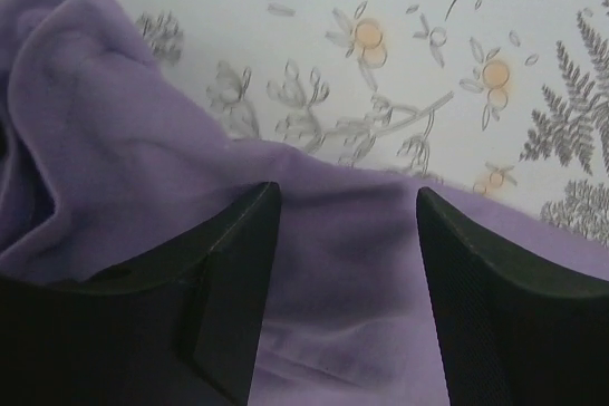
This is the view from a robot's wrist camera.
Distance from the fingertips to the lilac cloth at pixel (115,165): 72 millimeters.
